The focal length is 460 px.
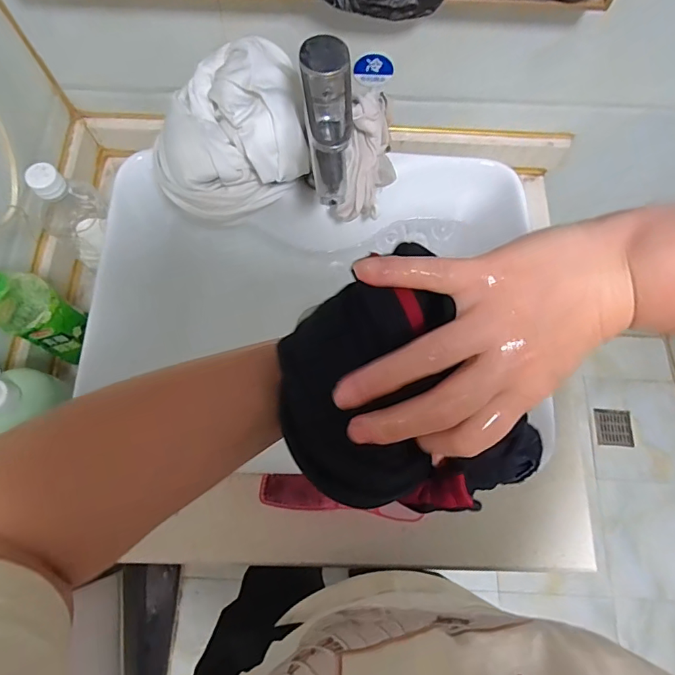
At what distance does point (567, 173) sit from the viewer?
0.787m

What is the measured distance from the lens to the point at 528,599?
1186mm

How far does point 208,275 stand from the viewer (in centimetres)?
56.3

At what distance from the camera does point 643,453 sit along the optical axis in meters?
1.336

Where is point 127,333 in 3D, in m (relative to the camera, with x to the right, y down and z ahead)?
(-0.228, -0.004, 0.497)

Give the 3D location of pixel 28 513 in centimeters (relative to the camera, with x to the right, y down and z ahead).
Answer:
(-12.5, 7.1, 18.5)

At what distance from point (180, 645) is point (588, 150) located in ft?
4.499

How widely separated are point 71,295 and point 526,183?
2.220 ft

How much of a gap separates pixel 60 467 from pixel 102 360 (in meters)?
0.303

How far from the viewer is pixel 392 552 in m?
0.529

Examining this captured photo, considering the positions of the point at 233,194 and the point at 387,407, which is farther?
the point at 233,194

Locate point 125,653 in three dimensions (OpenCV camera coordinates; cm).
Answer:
(-48.4, 72.1, 104.8)

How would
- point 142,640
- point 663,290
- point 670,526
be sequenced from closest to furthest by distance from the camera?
point 663,290, point 142,640, point 670,526

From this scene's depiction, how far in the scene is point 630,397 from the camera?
1366 millimetres

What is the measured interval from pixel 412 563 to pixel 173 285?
0.421m

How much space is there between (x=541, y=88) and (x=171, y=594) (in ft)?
4.287

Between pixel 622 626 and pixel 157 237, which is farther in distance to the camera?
pixel 622 626

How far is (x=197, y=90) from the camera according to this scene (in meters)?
0.481

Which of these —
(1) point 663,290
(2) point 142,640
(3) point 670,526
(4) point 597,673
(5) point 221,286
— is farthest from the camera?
(3) point 670,526

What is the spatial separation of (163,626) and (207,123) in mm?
1169

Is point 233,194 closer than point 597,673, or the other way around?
point 597,673

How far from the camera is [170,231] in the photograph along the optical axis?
1.749 feet

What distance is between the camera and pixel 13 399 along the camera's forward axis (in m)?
0.440
